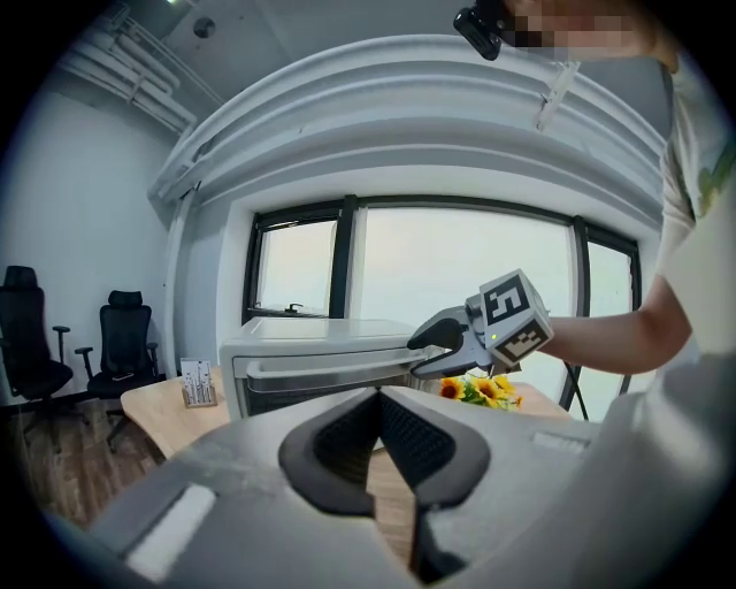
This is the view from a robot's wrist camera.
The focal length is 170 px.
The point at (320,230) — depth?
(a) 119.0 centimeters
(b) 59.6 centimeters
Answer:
(a)
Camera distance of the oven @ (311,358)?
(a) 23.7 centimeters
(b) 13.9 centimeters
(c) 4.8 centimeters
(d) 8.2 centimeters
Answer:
(a)
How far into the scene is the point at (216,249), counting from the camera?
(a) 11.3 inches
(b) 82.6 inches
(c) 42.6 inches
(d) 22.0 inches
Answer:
(c)
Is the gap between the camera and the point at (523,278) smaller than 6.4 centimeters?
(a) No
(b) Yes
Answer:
(a)
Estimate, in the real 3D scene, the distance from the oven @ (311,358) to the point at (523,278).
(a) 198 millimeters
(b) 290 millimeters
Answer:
(b)
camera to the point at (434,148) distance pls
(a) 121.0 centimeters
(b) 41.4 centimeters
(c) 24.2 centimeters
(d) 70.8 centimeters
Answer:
(d)
